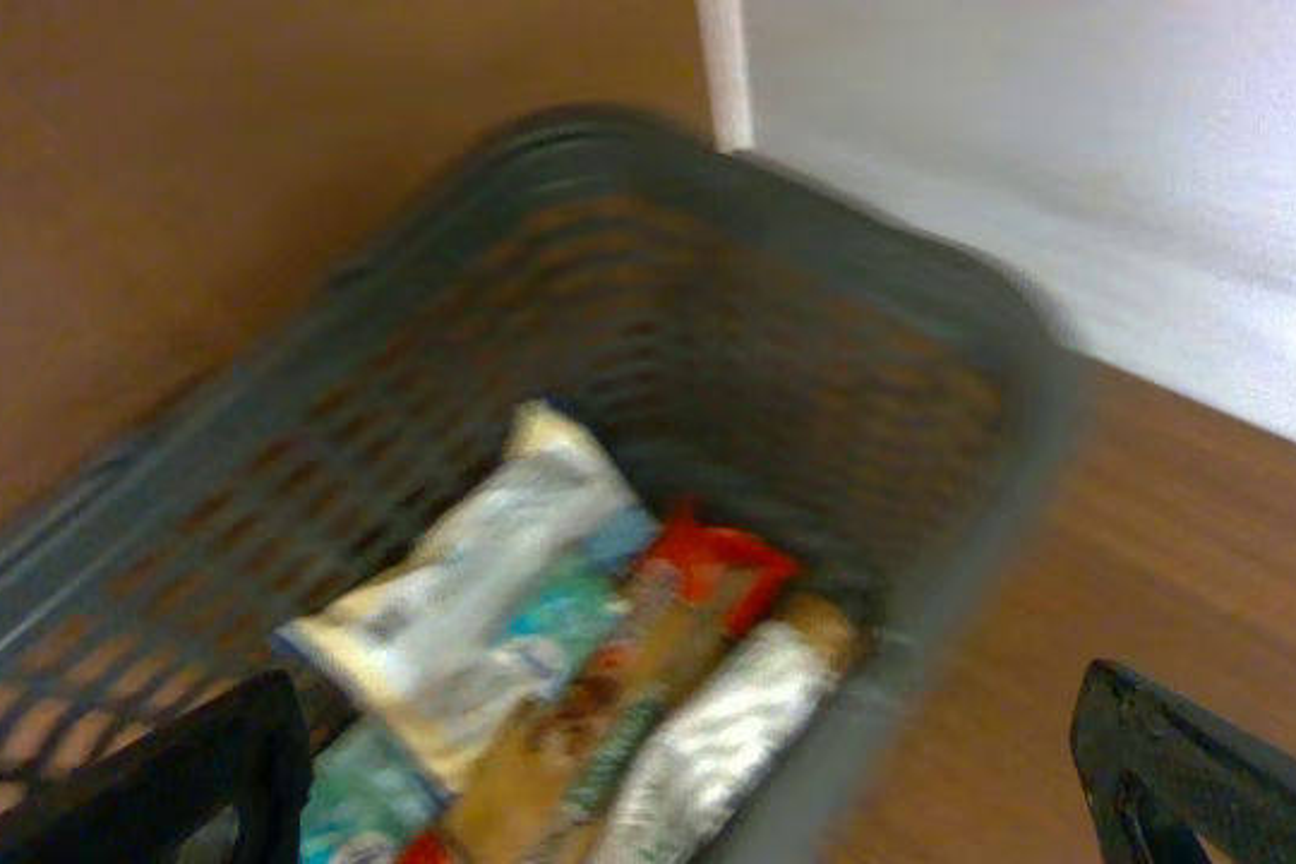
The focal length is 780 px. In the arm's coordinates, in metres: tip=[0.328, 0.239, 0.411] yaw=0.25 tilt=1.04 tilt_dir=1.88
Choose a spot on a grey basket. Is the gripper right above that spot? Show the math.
Grey basket: pixel (814, 370)
Going straight down, the gripper lands at: (749, 840)
Gap right in the picture ≈ 0.037 m
Gap up in the picture ≈ 0.223 m
Picture right, in the arm's axes = (cos(yaw), sin(yaw)) = (cos(0.25), sin(0.25)) = (0.969, 0.247)
Picture up, in the arm's axes = (-sin(yaw), cos(yaw)) = (-0.247, 0.969)
Move = gap right × picture right + gap up × picture up = 0.037 × (0.969, 0.247) + 0.223 × (-0.247, 0.969) = (-0.019, 0.225) m
New position = tip + move = (0.328, 0.239) + (-0.019, 0.225) = (0.309, 0.464) m
Distance to move = √((-0.019)² + 0.225²) = 0.226 m
Lined up (within 0.02 m)? 0.226 ≥ 0.02, so no
